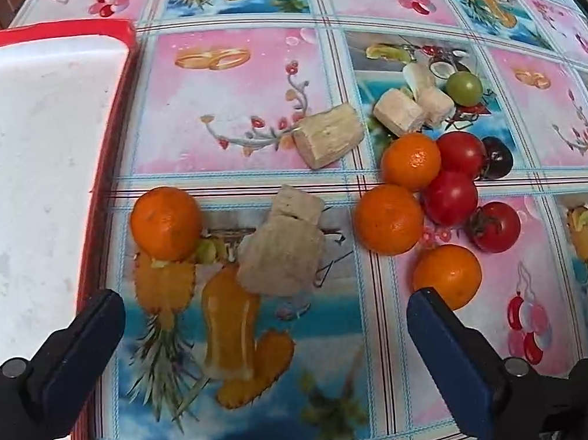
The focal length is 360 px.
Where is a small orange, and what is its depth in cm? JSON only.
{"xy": [387, 213], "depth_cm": 16.3}
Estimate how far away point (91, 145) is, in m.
0.205
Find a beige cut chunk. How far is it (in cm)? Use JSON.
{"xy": [323, 137], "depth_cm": 18.6}
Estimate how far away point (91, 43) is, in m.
0.235
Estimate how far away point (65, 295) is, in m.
0.163
